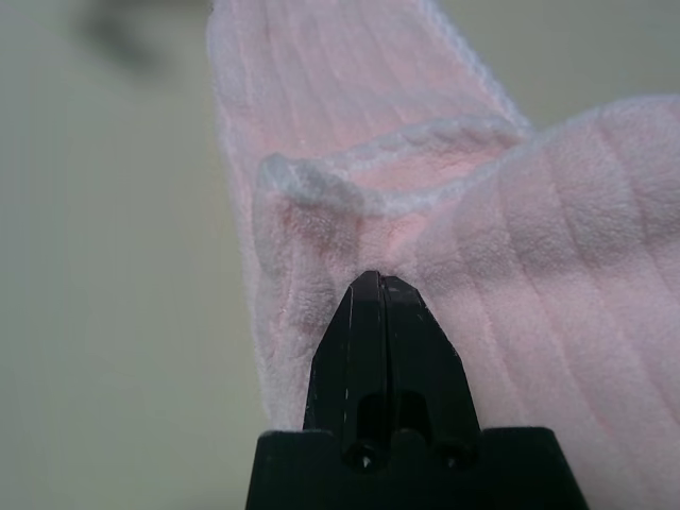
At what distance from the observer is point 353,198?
0.129 m

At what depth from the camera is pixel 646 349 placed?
0.350 ft

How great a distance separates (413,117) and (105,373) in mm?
132

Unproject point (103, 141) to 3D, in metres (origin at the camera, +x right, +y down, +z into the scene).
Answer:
(-0.090, -0.045, 0.161)

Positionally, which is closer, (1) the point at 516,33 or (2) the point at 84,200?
(2) the point at 84,200

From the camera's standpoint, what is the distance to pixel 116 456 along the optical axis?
0.343 ft

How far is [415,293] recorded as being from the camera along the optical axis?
0.349 feet

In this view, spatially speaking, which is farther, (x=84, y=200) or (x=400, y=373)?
(x=84, y=200)

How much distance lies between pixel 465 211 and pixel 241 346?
77 mm

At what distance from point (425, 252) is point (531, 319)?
0.035 m

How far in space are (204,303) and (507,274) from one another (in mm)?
90

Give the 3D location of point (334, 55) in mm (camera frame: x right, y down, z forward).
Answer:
(0, -91, 188)

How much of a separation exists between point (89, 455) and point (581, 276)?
14.1 cm

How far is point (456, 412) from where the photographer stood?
73 millimetres

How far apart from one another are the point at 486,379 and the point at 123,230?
123 millimetres

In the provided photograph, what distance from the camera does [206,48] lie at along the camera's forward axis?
0.195 meters

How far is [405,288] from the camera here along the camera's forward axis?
0.356 feet

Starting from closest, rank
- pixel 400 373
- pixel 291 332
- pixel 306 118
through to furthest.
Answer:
1. pixel 400 373
2. pixel 291 332
3. pixel 306 118

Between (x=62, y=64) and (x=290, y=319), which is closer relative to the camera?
(x=290, y=319)

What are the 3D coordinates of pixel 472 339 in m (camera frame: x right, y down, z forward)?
(0.039, 0.024, 0.117)

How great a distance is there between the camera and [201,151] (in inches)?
6.29

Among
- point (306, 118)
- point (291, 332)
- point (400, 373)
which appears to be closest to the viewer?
point (400, 373)

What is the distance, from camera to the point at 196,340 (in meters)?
0.121
